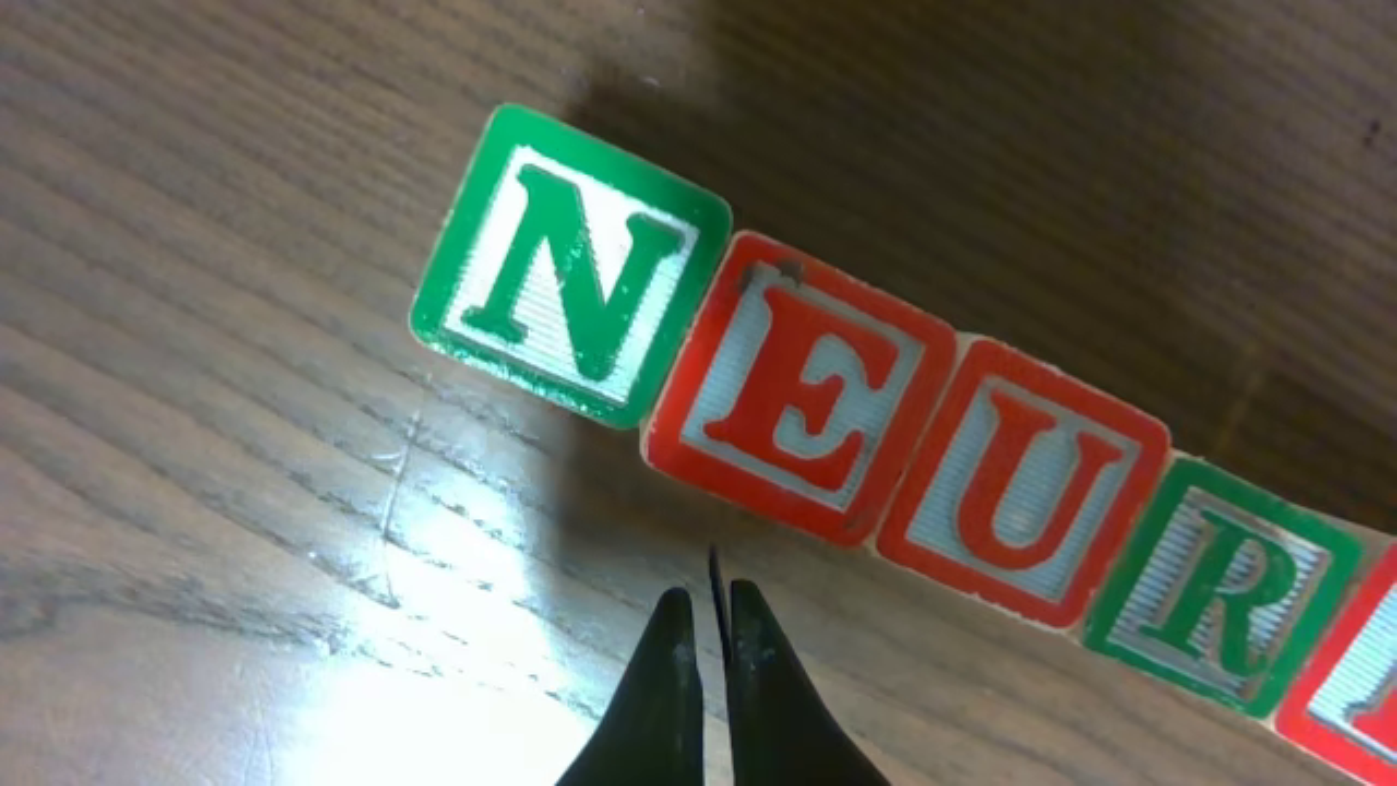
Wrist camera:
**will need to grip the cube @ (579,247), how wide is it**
29mm.

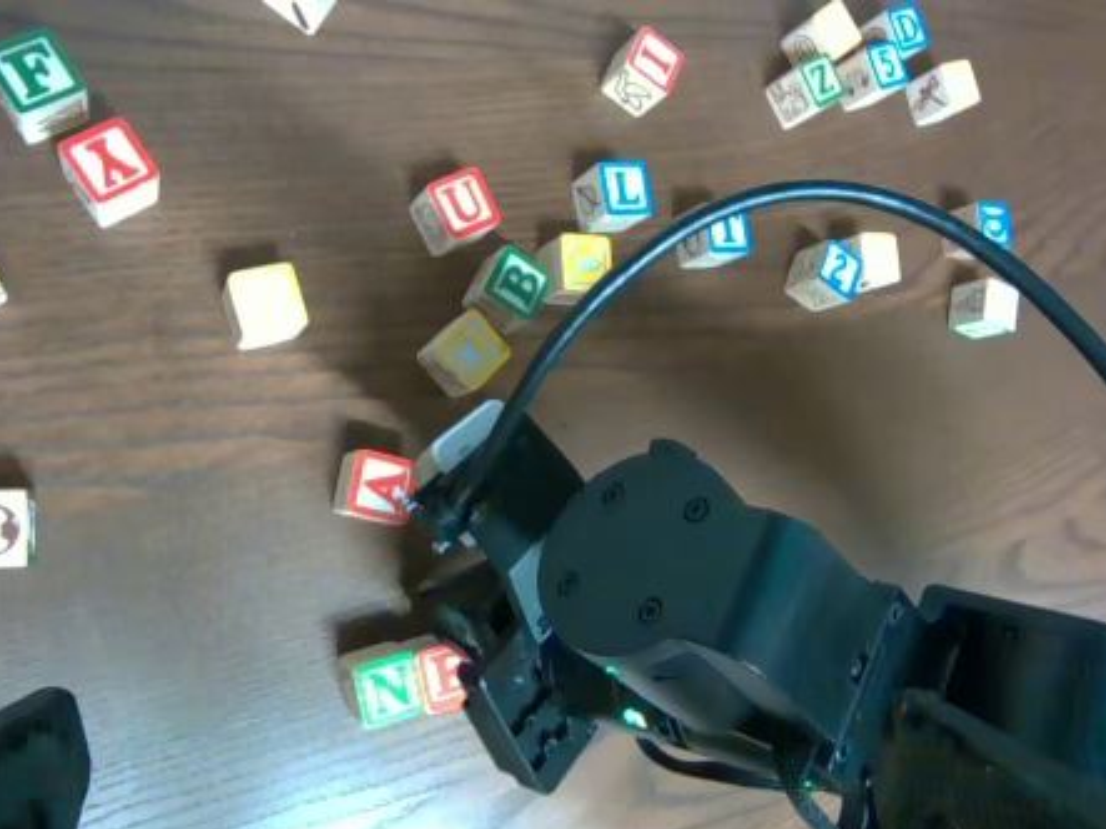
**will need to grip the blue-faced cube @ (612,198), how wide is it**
42mm.

